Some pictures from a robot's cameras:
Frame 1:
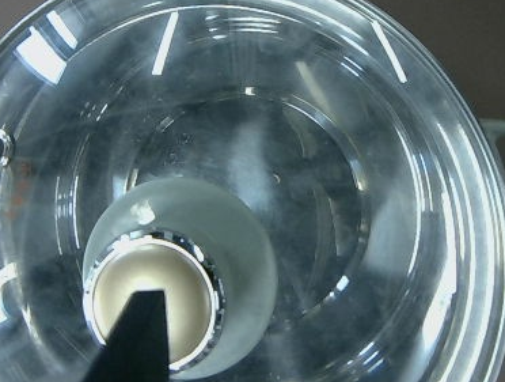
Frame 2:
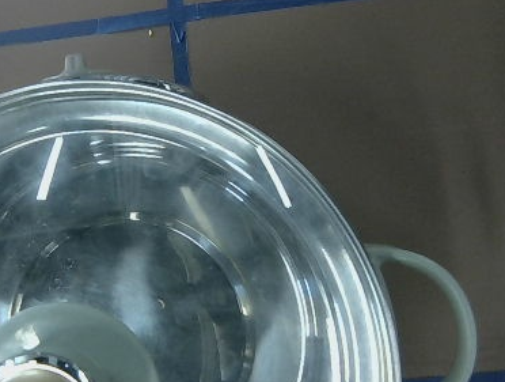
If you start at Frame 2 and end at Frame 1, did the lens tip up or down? Down.
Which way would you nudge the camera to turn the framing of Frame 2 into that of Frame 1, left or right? Left.
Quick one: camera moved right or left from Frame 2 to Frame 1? Left.
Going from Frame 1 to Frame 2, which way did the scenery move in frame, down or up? Down.
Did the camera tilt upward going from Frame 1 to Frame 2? Yes.
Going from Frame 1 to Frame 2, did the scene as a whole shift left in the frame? Yes.
